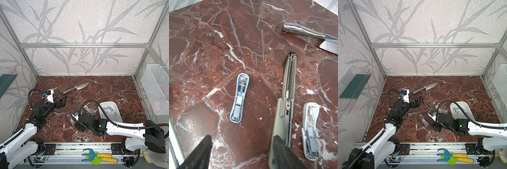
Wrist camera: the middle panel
| the long grey stapler located at x=288, y=81 side relative to gripper (left/right) | right |
| sideways move to the small blue stapler located at x=239, y=99 (mm; positive means right) | -2 |
| the small white stapler located at x=310, y=128 lateral displacement from the fingertips (mm; use signs: + is right) | +158 |
| the long grey stapler located at x=288, y=81 forward separation from fingertips along the gripper's pointing direction (mm) | 166 |
